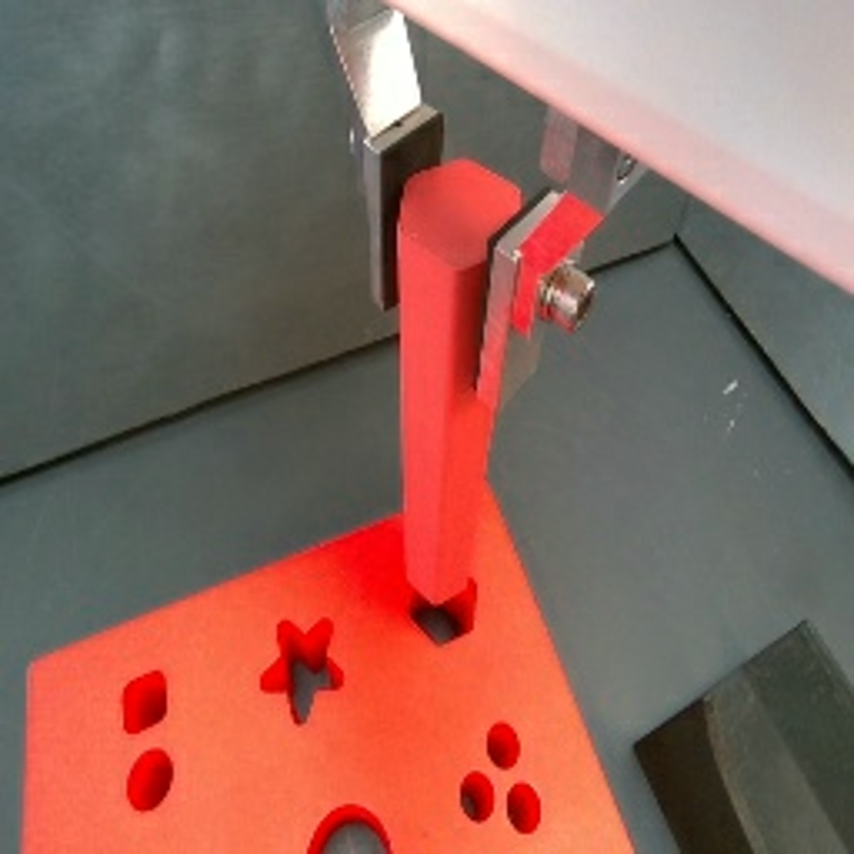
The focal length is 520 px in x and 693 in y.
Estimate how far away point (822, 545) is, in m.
0.344
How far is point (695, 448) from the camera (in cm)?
37.2
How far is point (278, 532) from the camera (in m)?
0.321
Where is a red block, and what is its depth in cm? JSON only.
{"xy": [175, 728], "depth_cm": 22.3}
